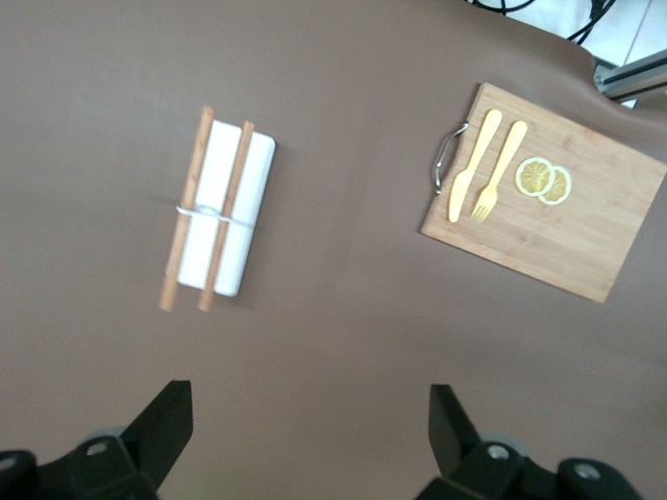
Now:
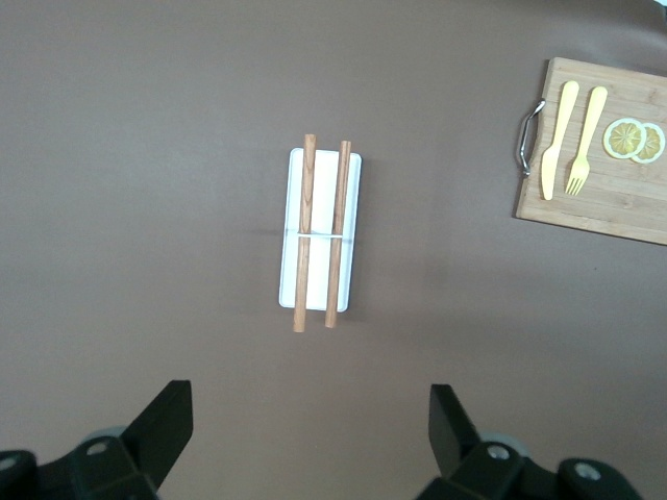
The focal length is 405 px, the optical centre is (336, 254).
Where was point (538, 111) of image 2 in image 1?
[460, 133]
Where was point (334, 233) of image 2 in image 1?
[222, 215]
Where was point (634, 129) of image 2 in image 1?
[544, 170]
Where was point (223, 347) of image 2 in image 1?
[100, 310]
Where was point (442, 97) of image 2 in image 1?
[369, 98]
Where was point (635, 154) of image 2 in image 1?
[541, 194]
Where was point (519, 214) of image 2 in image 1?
[423, 230]
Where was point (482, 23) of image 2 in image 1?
[422, 31]
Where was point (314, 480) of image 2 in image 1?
hidden
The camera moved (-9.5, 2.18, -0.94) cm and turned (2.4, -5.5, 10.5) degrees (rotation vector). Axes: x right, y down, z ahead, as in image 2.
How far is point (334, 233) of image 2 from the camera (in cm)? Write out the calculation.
In image 1: (222, 215)
Lens distortion: small
With the camera's turn undone = (222, 215) rotated by (-2.4, 5.5, -10.5) degrees = (259, 250)
Disparity in x = 259 - 334 = -75 px
Pixels from centre = 259 - 336 = -77 px
Depth = (focal length * move right - pixels from centre * move ahead) / disparity = (405 * (-9.5) - (-77) * (-0.94)) / (-75) = (-3847.5 - 72.38) / (-75) = -3919.88 / (-75) = 52.3 cm
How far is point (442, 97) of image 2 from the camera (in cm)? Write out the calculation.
In image 1: (369, 98)
Lens distortion: small
With the camera's turn undone = (369, 98) rotated by (-2.4, 5.5, -10.5) degrees = (380, 109)
Disparity in x = 380 - 442 = -62 px
Pixels from centre = 380 - 336 = 44 px
Depth = (focal length * move right - pixels from centre * move ahead) / disparity = (405 * (-9.5) - 44 * (-0.94)) / (-62) = (-3847.5 - (-41.36)) / (-62) = -3806.14 / (-62) = 61.4 cm
